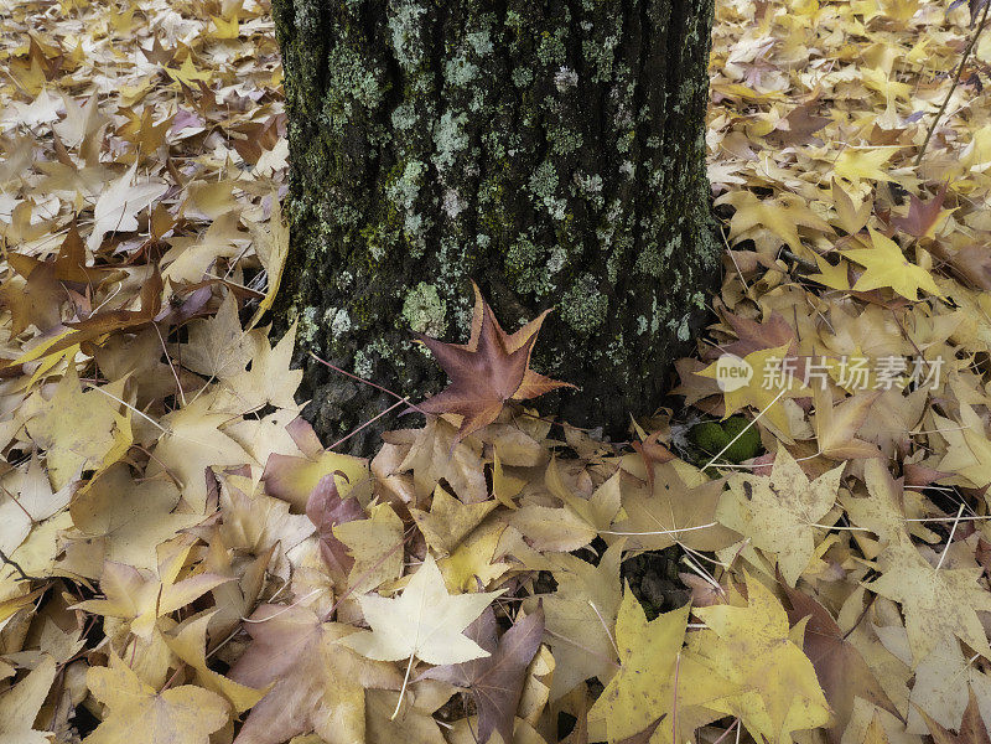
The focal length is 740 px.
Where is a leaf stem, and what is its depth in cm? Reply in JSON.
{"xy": [403, 690], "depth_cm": 49.4}
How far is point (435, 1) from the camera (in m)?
0.529
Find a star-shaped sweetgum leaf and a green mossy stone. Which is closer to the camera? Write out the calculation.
Star-shaped sweetgum leaf: at (487, 370), depth ≈ 55.5 cm
Green mossy stone: at (725, 435), depth ≈ 67.3 cm
Depths: 55.5 < 67.3
Closer: star-shaped sweetgum leaf
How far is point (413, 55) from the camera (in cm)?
54.6
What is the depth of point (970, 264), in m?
0.829
